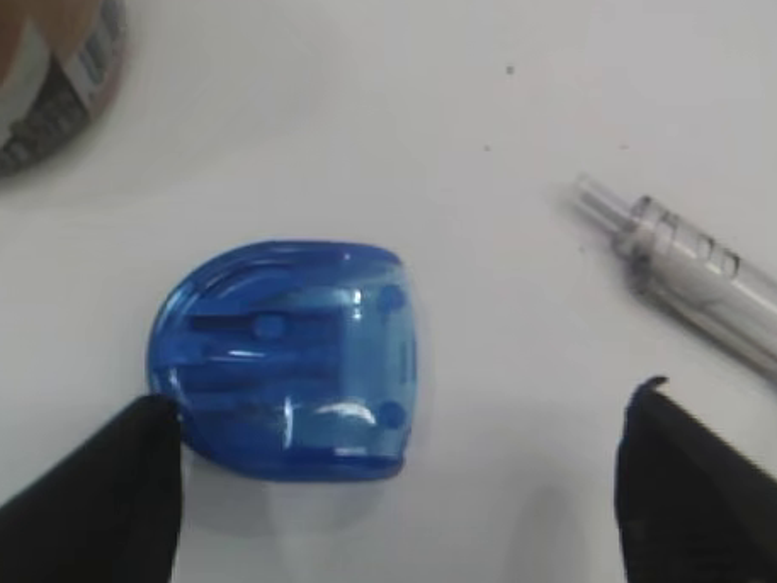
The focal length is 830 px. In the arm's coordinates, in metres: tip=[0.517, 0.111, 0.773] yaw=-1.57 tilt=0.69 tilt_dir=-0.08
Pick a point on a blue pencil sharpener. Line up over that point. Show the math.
Blue pencil sharpener: at (291, 364)
Spot straight below the gripper: (398, 453)
Offset right in the image ≈ -0.016 m
Offset up in the image ≈ 0.013 m
Image right, in the arm's axes = (cos(yaw), sin(yaw)) = (cos(-1.57), sin(-1.57)) = (0.001, -1.000)
Image up, in the arm's axes = (-sin(yaw), cos(yaw)) = (1.000, 0.001)
Move = offset right × image right + offset up × image up = -0.016 × (0.001, -1.000) + 0.013 × (1.000, 0.001) = (0.013, 0.016) m
Goal = tip + move = (0.517, 0.111) + (0.013, 0.016) = (0.530, 0.127) m
Distance to move = √(0.013² + 0.016²) = 0.021 m
Lined up before moving (within 0.02 m)? 0.021 ≥ 0.02, so no
